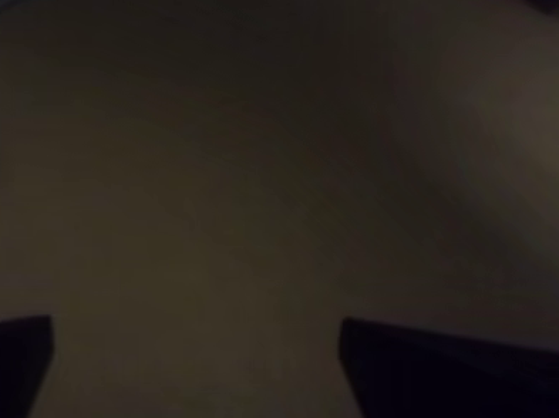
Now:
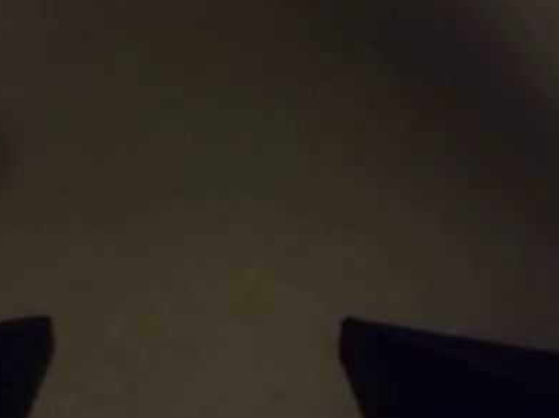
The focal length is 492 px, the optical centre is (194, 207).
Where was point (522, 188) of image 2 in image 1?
[511, 258]
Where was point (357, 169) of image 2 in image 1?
[359, 237]
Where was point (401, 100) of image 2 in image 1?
[403, 172]
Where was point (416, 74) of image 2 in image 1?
[417, 148]
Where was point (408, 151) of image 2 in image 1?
[407, 221]
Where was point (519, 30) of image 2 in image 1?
[516, 106]
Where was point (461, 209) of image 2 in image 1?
[454, 277]
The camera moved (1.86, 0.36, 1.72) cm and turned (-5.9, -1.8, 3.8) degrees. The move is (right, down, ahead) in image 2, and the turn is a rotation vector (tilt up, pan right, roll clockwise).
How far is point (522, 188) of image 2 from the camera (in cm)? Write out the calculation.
Same point in image 1: (511, 258)
Lens distortion: too large to triangulate
Estimated depth: about 29.6 cm
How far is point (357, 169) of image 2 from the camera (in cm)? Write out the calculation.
Same point in image 1: (359, 237)
Lens distortion: too large to triangulate
Estimated depth: about 31.1 cm
